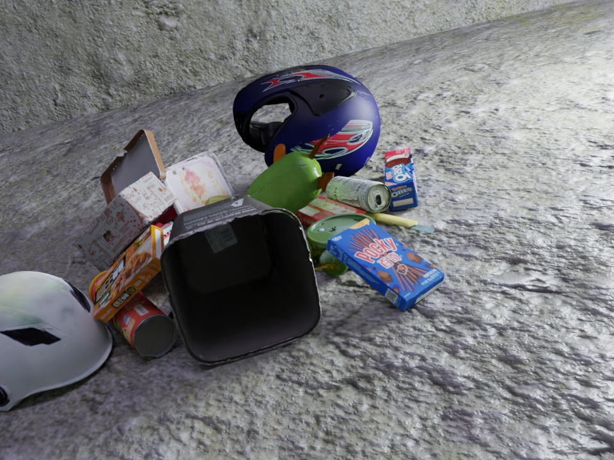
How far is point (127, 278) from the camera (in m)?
0.86
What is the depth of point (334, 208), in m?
1.14
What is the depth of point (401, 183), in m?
1.16
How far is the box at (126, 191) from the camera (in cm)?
115.8
